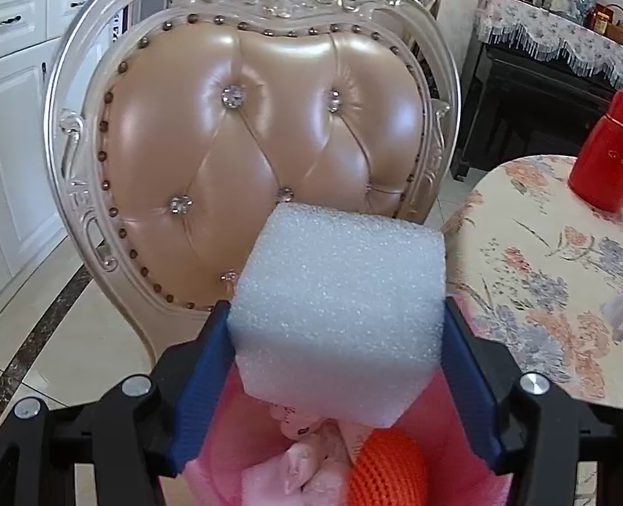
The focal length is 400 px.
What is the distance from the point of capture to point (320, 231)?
0.129 m

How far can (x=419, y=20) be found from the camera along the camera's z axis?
45.8 cm

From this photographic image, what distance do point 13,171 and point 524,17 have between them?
2679mm

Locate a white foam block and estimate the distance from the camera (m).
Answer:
[338, 308], 0.112 m

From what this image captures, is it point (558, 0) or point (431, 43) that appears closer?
point (431, 43)

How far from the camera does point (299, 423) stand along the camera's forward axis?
37.7 cm

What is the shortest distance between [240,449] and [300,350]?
296 mm

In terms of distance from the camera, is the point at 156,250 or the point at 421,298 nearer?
the point at 421,298

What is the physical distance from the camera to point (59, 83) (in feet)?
0.979

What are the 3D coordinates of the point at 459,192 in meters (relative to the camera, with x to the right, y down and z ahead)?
(0.872, -0.344, 2.218)

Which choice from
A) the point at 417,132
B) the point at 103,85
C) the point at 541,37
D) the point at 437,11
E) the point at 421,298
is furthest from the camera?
the point at 437,11

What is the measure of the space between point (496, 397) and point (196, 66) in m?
0.399

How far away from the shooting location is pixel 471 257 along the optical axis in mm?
457

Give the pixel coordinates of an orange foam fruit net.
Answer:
(386, 484)

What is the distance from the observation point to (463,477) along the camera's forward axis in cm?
27.1

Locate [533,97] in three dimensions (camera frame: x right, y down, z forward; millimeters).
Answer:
(1359, -929, 2034)

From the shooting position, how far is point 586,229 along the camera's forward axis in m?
0.562

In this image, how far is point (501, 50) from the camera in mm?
1998

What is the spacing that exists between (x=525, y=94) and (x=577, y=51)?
0.525 m
